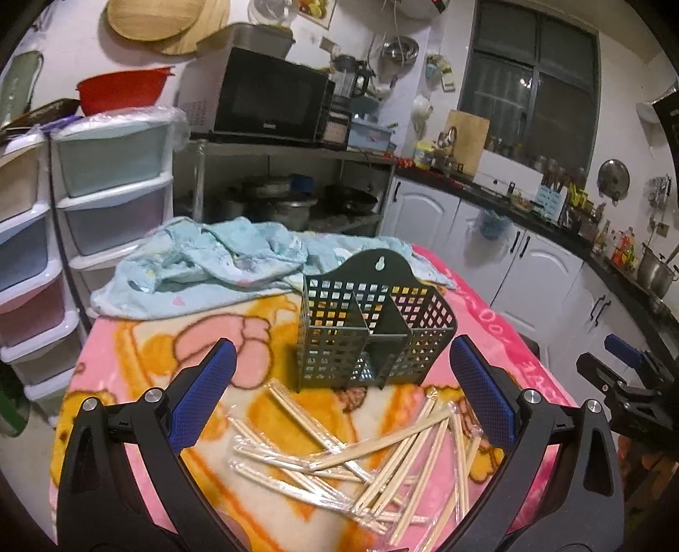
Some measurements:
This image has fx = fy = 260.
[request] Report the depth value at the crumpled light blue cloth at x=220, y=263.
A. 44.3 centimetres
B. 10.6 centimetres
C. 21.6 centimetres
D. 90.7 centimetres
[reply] A
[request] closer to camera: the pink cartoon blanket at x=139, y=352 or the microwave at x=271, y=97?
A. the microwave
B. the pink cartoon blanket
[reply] B
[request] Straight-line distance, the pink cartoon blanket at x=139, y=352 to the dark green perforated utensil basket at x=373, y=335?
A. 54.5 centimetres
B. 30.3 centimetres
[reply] B
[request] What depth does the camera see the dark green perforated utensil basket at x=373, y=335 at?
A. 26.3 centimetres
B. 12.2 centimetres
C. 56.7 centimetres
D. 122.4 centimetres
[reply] A
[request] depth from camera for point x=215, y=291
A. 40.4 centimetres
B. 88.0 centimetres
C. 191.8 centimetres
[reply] A
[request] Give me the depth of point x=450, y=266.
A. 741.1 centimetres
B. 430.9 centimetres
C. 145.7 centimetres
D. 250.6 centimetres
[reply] C
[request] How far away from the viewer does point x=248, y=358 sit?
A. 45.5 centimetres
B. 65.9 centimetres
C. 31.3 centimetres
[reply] C
